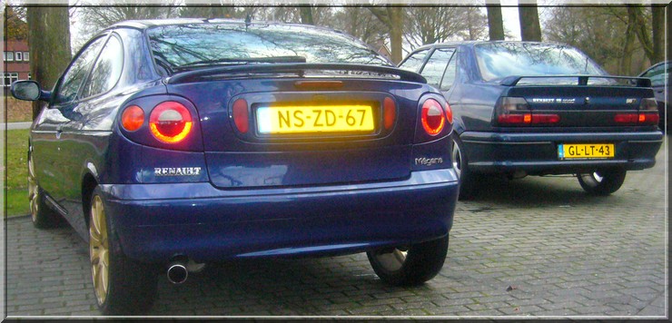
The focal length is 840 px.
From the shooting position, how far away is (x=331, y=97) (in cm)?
399

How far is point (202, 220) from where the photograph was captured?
12.3 feet

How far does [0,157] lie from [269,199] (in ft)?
32.8

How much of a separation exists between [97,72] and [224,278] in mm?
1456

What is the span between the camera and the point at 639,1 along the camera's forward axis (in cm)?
3344

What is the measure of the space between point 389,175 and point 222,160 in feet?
2.74

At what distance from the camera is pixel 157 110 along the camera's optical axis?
12.4ft

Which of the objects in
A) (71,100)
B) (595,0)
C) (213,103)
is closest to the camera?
(213,103)

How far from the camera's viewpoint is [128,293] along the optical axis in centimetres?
401

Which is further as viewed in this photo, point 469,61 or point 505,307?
point 469,61

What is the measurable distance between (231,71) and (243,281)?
61.4 inches

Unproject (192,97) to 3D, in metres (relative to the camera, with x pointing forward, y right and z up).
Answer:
(3.83, -0.66, 0.29)

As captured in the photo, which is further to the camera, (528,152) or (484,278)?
(528,152)

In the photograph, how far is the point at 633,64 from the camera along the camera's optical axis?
2282 inches

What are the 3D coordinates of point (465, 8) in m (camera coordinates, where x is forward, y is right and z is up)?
(51.81, 7.97, 9.43)

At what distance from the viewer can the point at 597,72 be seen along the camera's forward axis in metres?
8.66

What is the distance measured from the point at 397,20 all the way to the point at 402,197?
30.0 meters

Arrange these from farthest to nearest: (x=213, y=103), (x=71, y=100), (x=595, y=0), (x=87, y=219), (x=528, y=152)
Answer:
(x=595, y=0)
(x=528, y=152)
(x=71, y=100)
(x=87, y=219)
(x=213, y=103)

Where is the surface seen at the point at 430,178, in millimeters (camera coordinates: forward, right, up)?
(4215, 476, -84)

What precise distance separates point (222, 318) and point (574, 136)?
448 cm

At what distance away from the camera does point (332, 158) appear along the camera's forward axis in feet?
13.1

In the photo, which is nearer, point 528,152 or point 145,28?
point 145,28

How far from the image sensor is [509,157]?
755 cm
